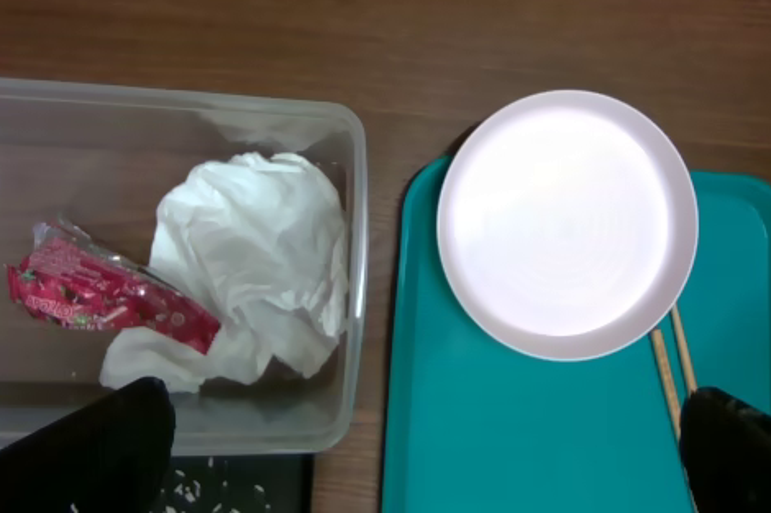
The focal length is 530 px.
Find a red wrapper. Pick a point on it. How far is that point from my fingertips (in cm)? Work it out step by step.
Where the fingertips would meet: at (424, 409), depth: about 9.5 cm
Red wrapper: at (84, 290), depth: about 32.6 cm
Ahead = object depth - fingertip depth = 32.6 - 9.5 = 23.1 cm
Right of the fingertips: about -21.2 cm
Down from the fingertips: about 1.0 cm
Distance = sqrt(ahead^2 + right^2 + down^2) = sqrt(23.1^2 + (-21.2)^2 + 1.0^2) = 31.4 cm
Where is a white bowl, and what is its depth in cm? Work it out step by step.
Pixel: (568, 207)
Edges: (567, 90), (567, 359)
Apparent size = 359 - 90 = 269 px
Actual size: about 18.9 cm
Distance from the camera = focal length * actual size / apparent size = 530 * 18.9 / 269 = 37.2 cm
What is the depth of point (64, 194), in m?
0.360
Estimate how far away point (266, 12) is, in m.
0.393
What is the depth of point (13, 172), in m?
0.357
